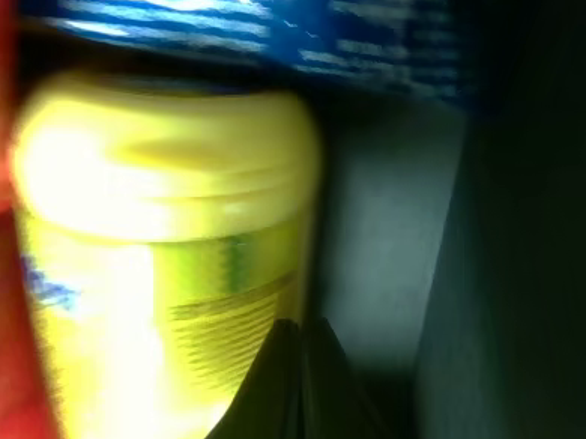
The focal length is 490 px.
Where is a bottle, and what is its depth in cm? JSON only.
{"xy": [166, 169], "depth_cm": 7.8}
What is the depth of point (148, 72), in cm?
9.1
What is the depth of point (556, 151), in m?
0.081
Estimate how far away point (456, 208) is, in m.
0.131
